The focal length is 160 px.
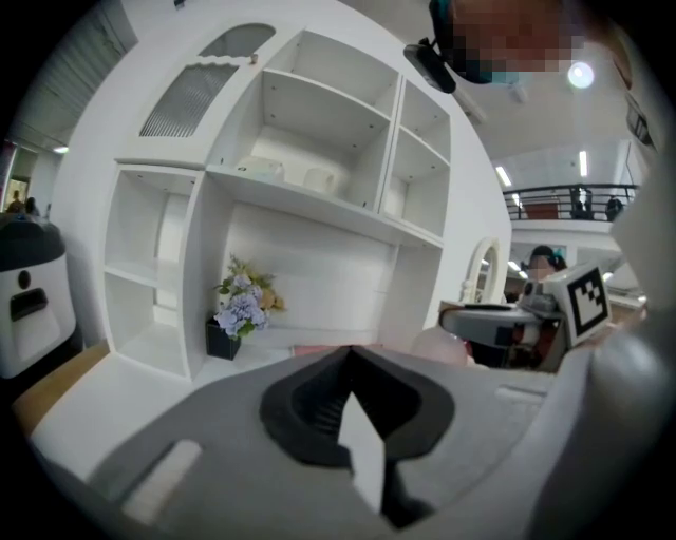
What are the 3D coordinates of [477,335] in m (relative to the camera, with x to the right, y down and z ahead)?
(0.137, 0.069, 0.124)

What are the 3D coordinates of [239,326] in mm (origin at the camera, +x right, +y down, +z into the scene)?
(-323, 186, 437)

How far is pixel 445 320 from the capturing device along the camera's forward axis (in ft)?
0.52

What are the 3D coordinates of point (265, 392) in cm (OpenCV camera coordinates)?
(-3.1, 5.1, 5.1)

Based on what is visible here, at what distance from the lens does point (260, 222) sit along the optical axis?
2.023 ft

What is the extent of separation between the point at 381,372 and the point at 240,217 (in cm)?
71.8

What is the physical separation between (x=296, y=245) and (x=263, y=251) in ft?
0.48

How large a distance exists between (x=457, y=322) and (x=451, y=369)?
10.4 cm

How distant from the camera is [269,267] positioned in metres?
0.67

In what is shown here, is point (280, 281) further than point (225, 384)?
Yes

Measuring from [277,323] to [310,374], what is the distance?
2.475 feet

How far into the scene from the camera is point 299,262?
71.7 cm

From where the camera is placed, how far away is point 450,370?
6.0 centimetres

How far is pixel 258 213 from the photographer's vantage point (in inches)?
23.88

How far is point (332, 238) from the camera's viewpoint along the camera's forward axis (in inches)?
29.76

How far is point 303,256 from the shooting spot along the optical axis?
0.72 metres

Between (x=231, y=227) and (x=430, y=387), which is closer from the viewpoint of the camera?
(x=430, y=387)

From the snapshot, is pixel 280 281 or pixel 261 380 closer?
pixel 261 380

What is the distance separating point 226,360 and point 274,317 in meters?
0.28

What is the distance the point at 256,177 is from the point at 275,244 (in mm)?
363

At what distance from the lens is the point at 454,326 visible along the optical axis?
0.468ft
